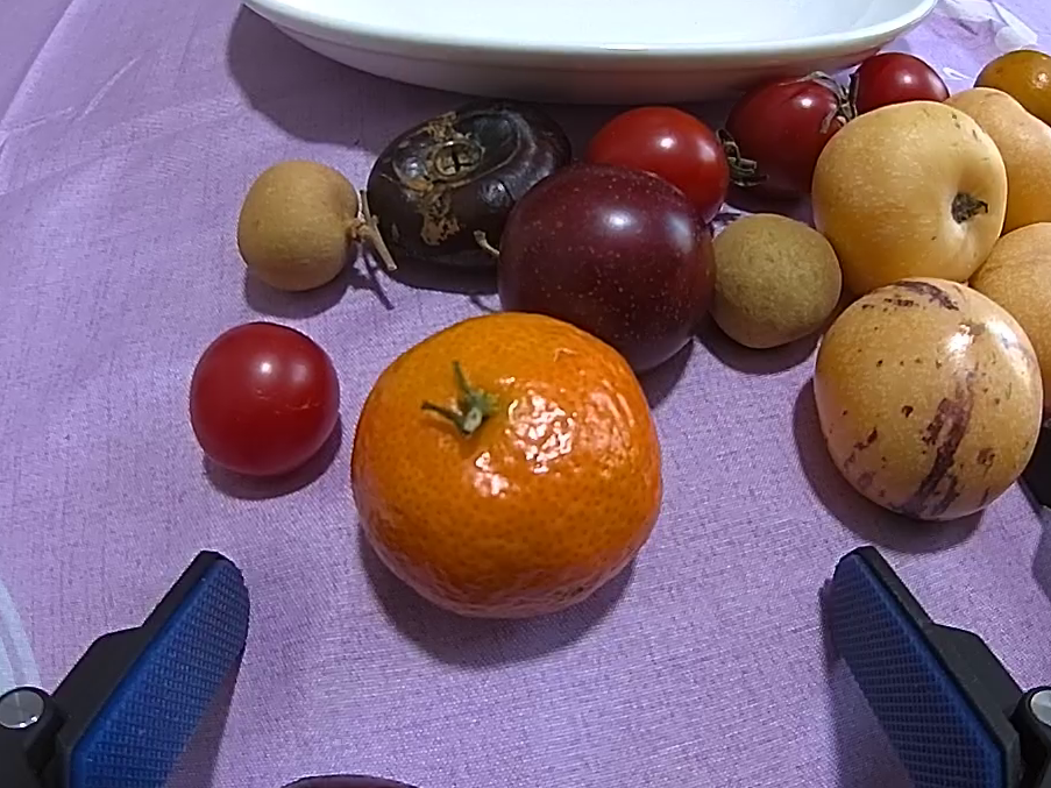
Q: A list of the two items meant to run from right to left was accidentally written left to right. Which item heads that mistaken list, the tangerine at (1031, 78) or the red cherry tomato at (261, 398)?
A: the red cherry tomato
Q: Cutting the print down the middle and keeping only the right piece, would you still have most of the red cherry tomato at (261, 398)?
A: no
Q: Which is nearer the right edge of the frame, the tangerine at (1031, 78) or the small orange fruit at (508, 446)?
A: the tangerine
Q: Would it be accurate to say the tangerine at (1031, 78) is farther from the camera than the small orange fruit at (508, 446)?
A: yes
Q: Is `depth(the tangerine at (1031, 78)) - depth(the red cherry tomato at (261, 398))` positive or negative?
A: positive
